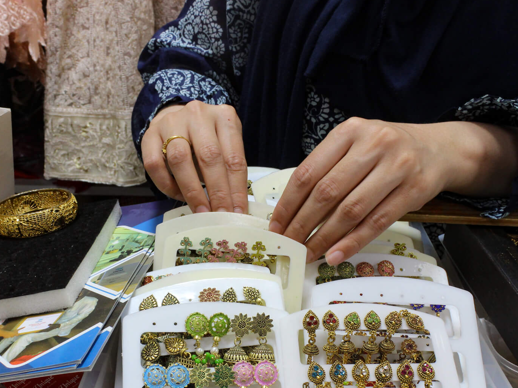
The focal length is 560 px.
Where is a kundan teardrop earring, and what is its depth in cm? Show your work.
Location: (311, 335)
Endpoints: (309, 310), (310, 362)
Size in pixels = √((310 − 309)² + (362 − 310)²) = 52 px
Actual size ≈ 3.0 cm
Distance from the camera = focal length × actual size ÷ size in pixels = 560 × 3.0 ÷ 52 = 32.3 cm
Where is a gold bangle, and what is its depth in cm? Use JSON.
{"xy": [34, 212], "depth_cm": 41.9}
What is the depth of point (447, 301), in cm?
34.8
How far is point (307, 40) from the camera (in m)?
0.470
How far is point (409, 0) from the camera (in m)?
0.443
